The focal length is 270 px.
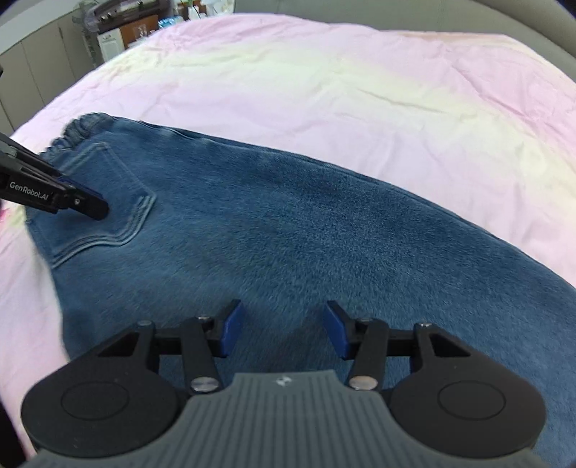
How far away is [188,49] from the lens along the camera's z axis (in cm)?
49.1

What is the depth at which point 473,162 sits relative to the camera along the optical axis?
0.748 ft

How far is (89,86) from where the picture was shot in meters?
0.436

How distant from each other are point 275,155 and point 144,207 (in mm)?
116

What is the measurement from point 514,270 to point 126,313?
0.264 m

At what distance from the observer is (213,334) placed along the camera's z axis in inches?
3.41

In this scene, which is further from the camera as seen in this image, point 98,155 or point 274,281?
point 98,155

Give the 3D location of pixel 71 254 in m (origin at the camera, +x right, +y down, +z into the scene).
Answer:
(-0.162, 0.010, 0.152)

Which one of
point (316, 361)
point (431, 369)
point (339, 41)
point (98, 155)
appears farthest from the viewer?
point (339, 41)

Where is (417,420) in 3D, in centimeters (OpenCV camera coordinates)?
(2.8, 3.8, 4.3)

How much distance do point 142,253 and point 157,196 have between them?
70 millimetres

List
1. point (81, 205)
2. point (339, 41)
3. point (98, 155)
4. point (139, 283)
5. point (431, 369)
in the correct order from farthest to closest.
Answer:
point (339, 41) > point (98, 155) > point (81, 205) > point (139, 283) > point (431, 369)

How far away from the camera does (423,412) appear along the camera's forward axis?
4.5 cm

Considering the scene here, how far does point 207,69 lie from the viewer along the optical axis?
395 millimetres

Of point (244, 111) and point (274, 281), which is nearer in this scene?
point (274, 281)

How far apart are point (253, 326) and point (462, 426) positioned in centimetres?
10.6

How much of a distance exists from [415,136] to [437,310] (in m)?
0.207

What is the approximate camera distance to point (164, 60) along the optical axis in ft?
1.553

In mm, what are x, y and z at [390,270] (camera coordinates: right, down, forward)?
(57, 16, 141)

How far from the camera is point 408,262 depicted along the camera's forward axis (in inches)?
5.66

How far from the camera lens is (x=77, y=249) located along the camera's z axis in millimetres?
154

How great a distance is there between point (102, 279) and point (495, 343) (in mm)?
259
